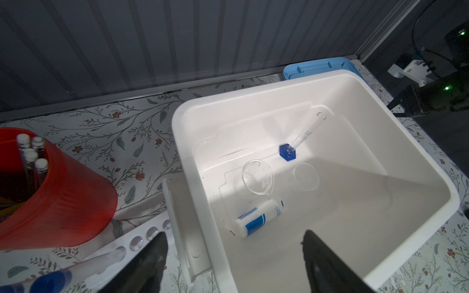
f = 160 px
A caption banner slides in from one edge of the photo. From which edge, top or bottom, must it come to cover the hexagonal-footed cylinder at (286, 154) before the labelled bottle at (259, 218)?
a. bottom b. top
b.
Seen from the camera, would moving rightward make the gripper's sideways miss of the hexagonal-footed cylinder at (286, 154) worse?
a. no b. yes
a.
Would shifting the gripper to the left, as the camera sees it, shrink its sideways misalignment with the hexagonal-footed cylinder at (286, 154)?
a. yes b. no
b.
